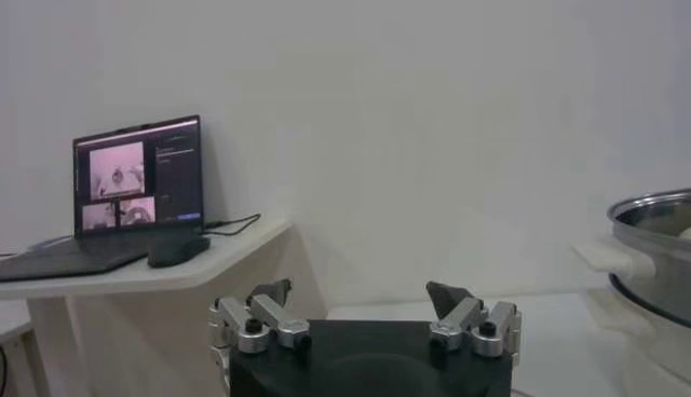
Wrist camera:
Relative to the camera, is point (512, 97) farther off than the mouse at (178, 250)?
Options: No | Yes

Yes

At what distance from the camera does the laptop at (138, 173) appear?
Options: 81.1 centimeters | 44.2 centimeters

81.1 centimeters

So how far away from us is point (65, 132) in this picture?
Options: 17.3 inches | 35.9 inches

35.9 inches

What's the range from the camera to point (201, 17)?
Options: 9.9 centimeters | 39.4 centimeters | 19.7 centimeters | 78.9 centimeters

78.9 centimeters

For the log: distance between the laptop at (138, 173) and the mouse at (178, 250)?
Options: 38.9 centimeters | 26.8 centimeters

38.9 centimeters

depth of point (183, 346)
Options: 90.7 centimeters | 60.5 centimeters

90.7 centimeters

